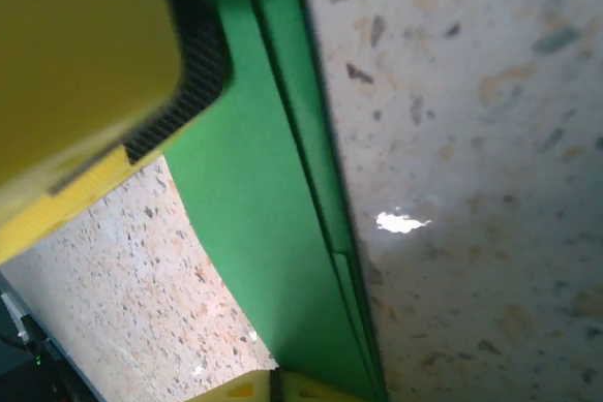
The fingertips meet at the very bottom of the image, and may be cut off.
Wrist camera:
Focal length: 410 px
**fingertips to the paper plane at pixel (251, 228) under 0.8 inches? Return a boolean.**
false

